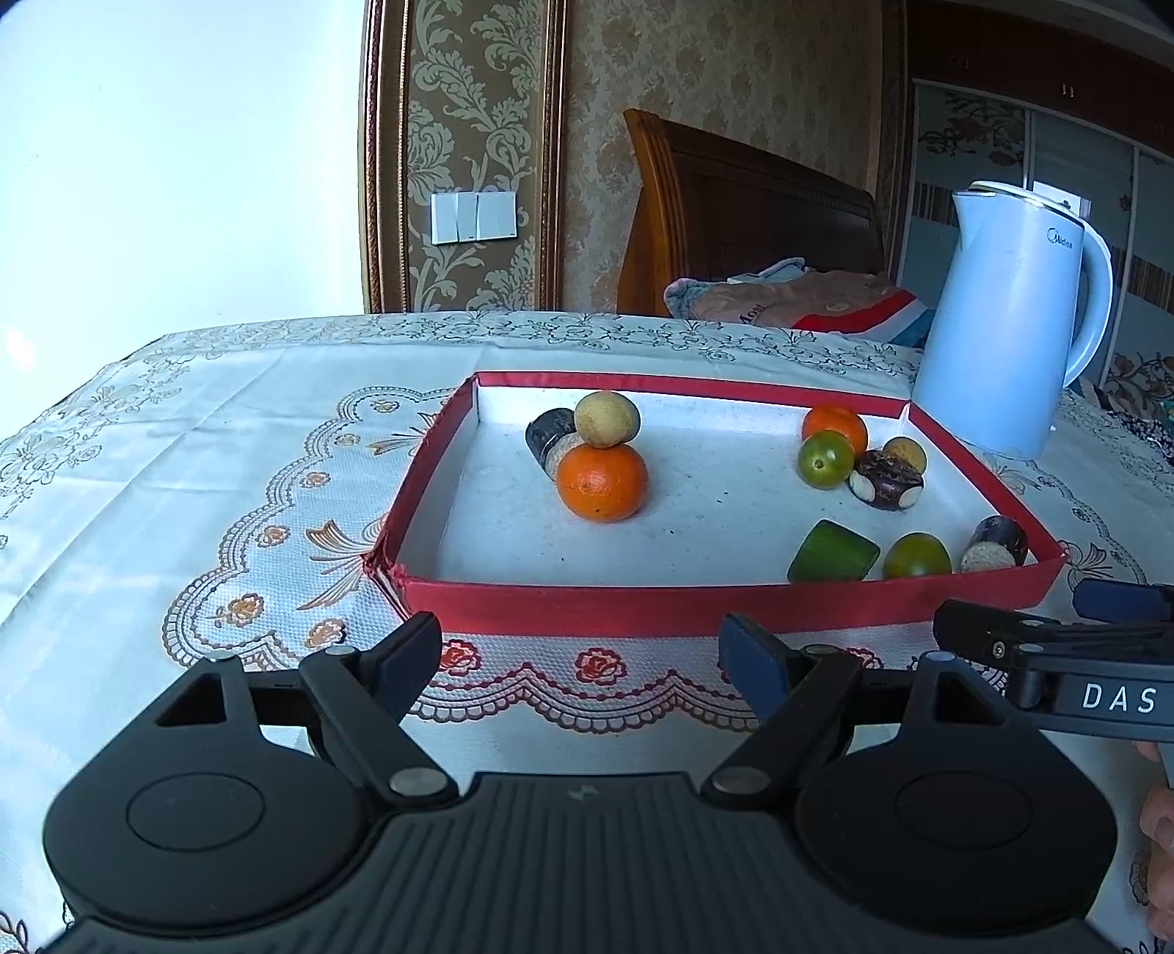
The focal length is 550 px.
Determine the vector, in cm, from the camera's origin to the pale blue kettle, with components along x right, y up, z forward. (35.6, 10.9, 35.7)
